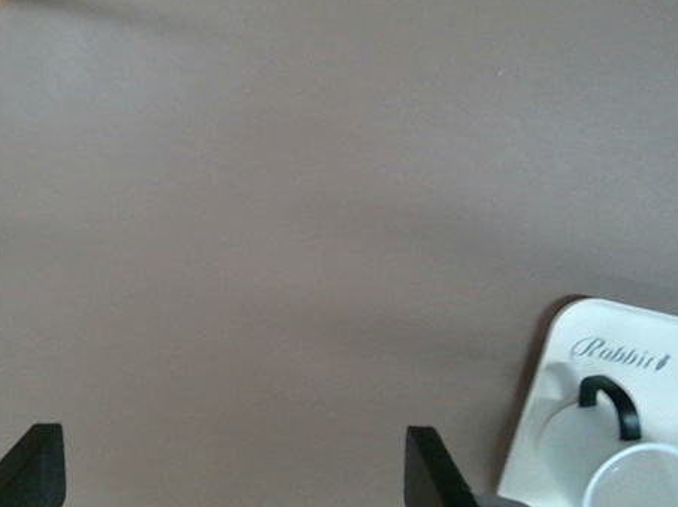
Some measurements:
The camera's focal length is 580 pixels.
**What translation of the gripper, in its own frame, lands the fingertips on the cup?**
Right by 320 mm, down by 151 mm and forward by 276 mm

